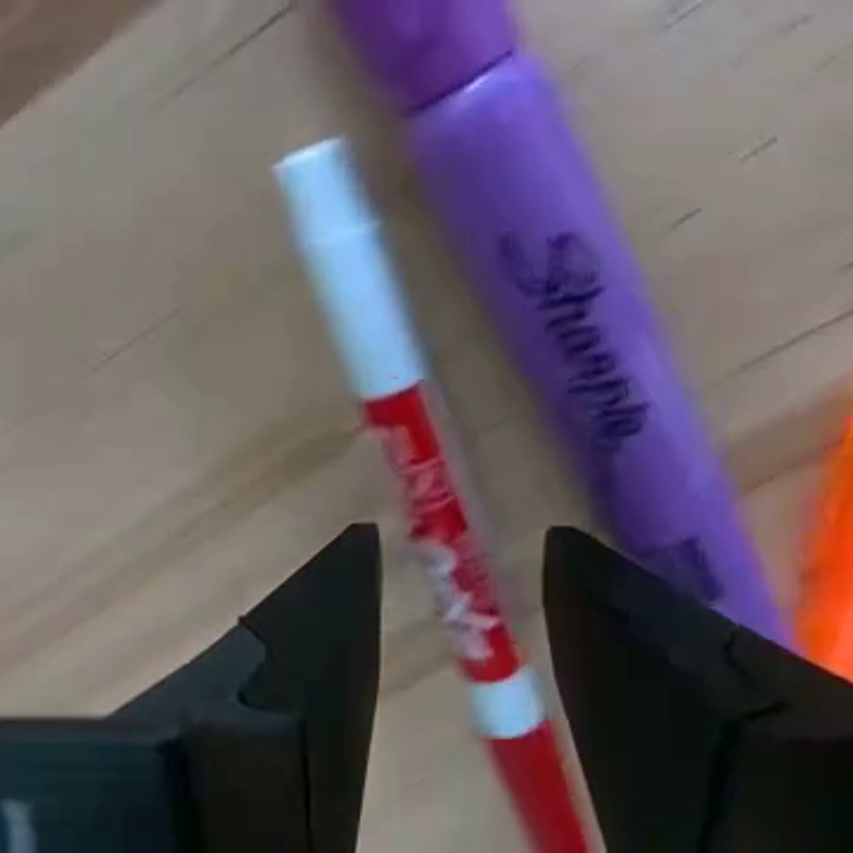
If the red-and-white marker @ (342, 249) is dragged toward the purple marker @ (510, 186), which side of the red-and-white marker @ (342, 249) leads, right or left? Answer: right
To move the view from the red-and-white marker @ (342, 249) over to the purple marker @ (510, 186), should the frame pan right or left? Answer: right
